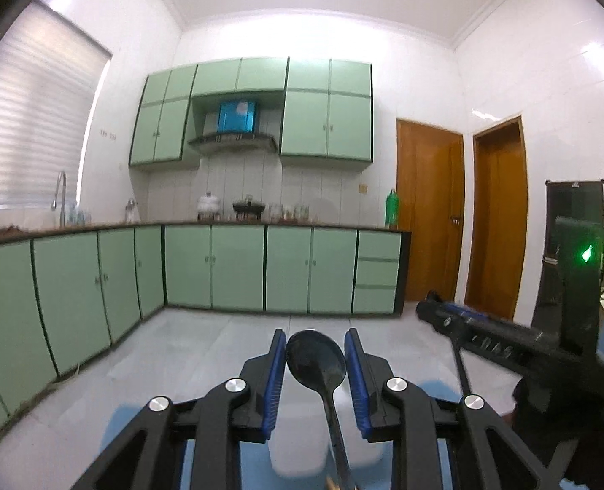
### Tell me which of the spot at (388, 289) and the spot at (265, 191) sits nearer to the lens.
spot at (388, 289)

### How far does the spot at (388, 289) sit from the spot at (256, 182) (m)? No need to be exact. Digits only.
1.6

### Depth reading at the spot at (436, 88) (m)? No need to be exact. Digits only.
2.4

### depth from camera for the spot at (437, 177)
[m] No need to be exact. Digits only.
2.5

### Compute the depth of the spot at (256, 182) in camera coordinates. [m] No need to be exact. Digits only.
2.5

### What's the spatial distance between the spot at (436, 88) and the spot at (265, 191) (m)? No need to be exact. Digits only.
2.4

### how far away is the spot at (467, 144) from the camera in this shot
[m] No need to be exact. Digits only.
2.4

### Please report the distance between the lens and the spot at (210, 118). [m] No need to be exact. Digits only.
2.4

